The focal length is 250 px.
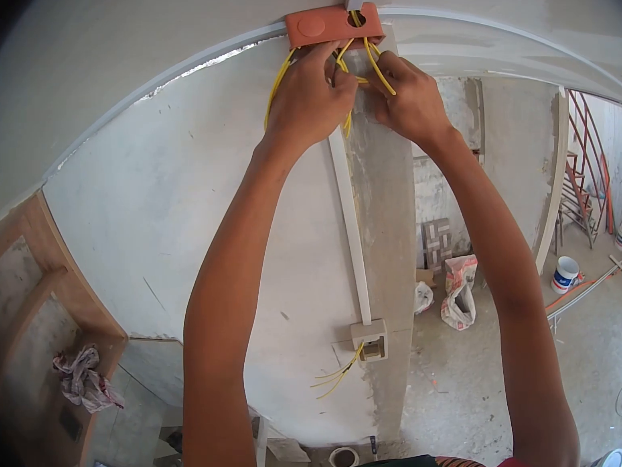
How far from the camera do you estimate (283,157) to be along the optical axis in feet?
0.671

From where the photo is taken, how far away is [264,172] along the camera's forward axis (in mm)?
206

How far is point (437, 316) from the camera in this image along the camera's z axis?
2.068m

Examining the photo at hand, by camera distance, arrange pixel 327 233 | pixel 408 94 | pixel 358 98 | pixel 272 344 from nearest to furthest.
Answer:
pixel 408 94 → pixel 358 98 → pixel 327 233 → pixel 272 344

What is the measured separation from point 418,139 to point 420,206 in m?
2.445

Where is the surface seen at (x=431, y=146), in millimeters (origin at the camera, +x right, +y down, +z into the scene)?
(142, -105, 256)

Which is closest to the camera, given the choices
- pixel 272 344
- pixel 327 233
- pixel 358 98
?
pixel 358 98

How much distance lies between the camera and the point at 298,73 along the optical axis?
19.5 cm

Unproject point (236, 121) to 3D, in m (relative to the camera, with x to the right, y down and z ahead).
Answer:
(-0.107, -0.158, 0.314)

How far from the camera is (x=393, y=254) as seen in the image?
422 mm

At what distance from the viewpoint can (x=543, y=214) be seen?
1.318 m

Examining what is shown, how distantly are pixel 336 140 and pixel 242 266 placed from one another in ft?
0.682

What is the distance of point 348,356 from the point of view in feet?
1.984

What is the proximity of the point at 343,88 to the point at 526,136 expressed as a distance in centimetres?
210.0

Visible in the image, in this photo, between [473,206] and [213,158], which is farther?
[213,158]

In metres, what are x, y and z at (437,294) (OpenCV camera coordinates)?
(1.321, 0.645, 2.300)

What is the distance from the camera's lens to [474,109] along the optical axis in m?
1.881

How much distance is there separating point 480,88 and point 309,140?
8.958ft

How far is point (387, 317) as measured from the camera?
513mm

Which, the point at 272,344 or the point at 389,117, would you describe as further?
the point at 272,344

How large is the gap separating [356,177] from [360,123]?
0.081 m

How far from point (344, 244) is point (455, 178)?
0.211 m

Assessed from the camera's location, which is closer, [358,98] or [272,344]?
[358,98]
